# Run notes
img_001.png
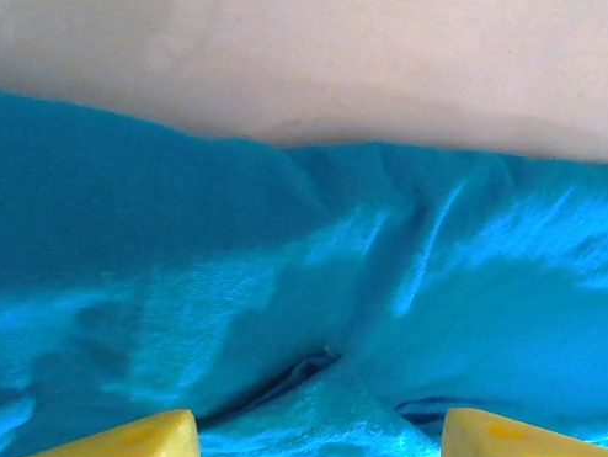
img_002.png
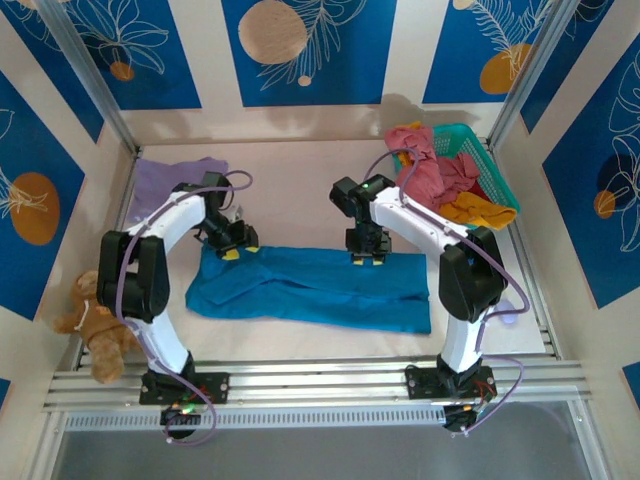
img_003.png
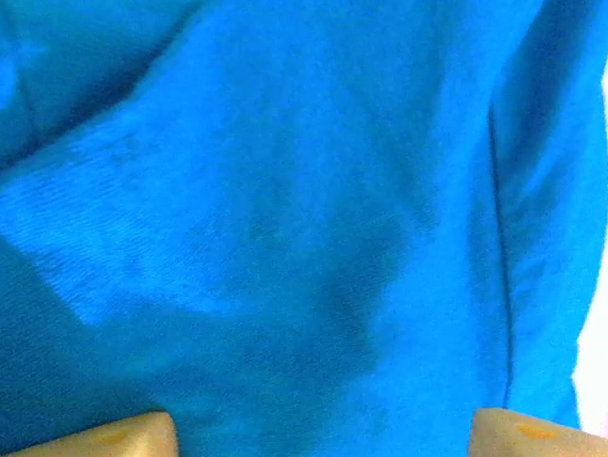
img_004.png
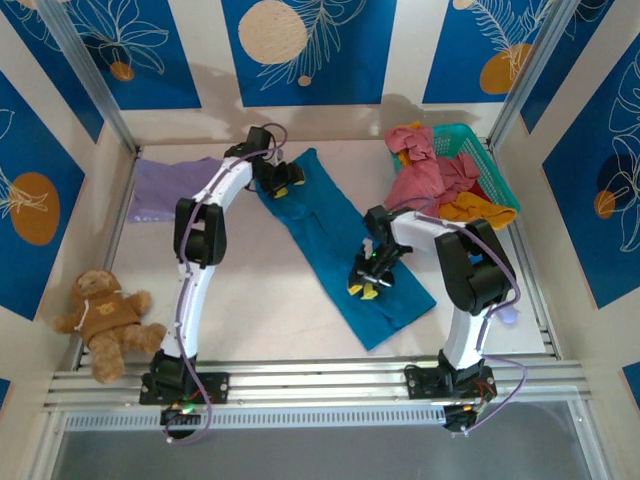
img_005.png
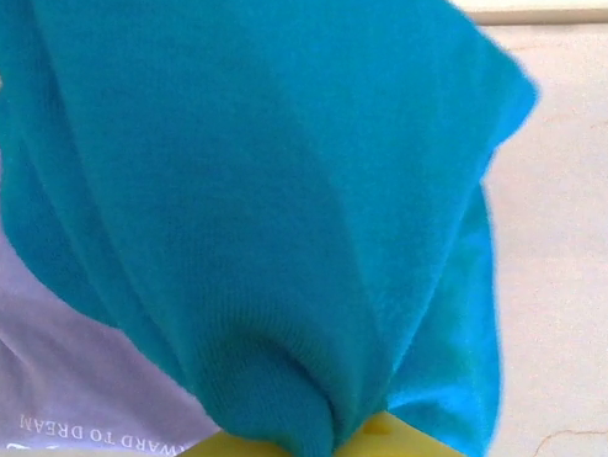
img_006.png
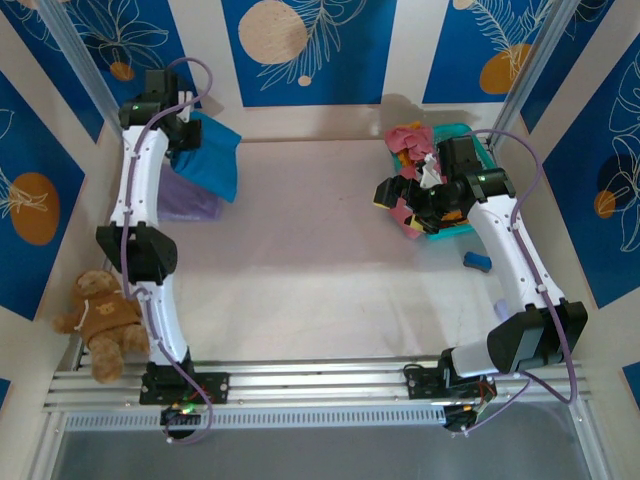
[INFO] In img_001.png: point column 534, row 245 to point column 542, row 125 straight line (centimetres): 3.8
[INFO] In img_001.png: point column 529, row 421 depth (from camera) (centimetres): 21.0
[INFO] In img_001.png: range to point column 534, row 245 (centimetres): 15.4
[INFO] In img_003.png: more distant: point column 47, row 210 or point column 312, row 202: point column 312, row 202
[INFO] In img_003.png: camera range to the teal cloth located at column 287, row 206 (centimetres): 9.4
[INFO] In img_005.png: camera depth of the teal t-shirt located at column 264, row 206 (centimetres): 6.7
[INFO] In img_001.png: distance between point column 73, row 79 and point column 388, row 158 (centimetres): 7.3
